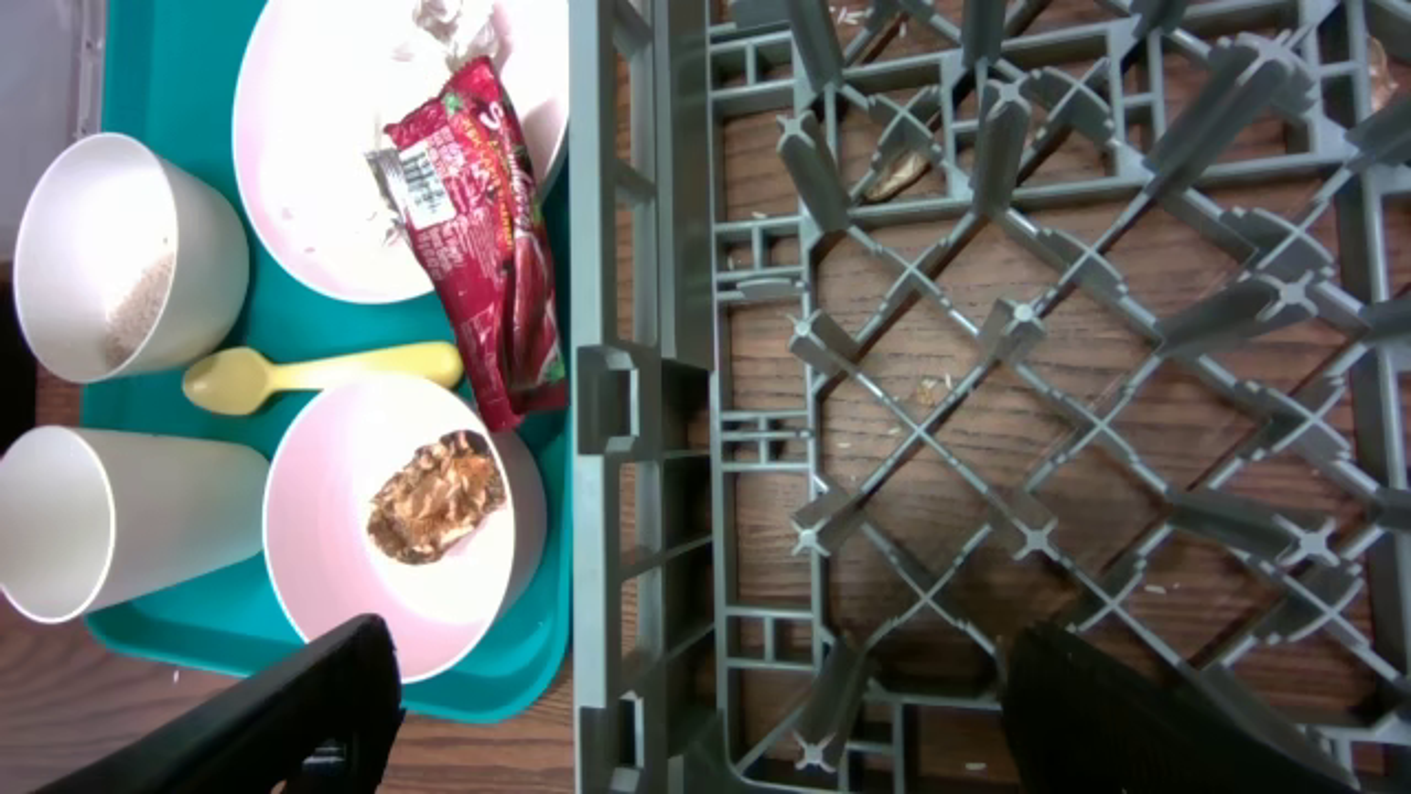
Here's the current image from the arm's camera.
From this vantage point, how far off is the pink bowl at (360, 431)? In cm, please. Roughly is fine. roughly 30 cm
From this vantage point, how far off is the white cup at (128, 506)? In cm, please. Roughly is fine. roughly 27 cm
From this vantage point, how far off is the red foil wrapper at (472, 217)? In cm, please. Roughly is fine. roughly 27 cm
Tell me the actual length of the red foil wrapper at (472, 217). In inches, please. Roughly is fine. roughly 5 in
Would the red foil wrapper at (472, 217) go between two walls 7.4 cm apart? yes
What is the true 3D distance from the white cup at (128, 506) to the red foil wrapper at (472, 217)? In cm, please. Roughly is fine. roughly 17 cm
